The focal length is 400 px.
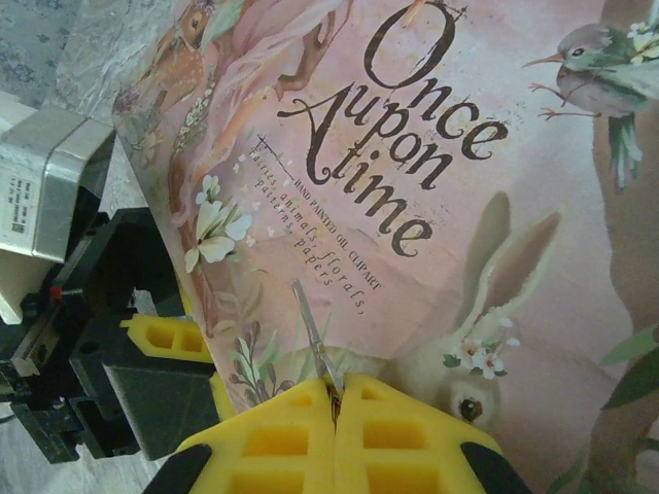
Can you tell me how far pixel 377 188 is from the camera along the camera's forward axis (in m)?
0.115

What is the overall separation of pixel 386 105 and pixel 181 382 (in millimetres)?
112

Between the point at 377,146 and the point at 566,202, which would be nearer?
the point at 566,202

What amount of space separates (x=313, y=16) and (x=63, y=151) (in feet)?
0.316

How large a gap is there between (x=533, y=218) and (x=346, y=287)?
2.01 inches

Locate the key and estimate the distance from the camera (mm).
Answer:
(312,334), 116 mm

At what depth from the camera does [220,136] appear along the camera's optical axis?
15.7cm

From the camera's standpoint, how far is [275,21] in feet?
0.511

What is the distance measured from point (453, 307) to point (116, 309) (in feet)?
0.497

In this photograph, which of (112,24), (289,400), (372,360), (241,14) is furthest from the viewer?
(112,24)

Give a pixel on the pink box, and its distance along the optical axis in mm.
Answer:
[432, 207], 106 mm

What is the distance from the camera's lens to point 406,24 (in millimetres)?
122

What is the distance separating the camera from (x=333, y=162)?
0.412 ft

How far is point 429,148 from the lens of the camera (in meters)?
0.109

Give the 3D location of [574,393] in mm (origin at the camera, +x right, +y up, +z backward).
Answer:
(50, -30, -82)

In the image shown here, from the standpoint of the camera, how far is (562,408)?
0.271 ft

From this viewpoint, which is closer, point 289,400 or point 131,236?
point 289,400

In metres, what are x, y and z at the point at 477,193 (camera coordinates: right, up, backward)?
(0.037, 0.013, -0.100)

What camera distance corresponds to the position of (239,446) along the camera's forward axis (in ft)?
0.213
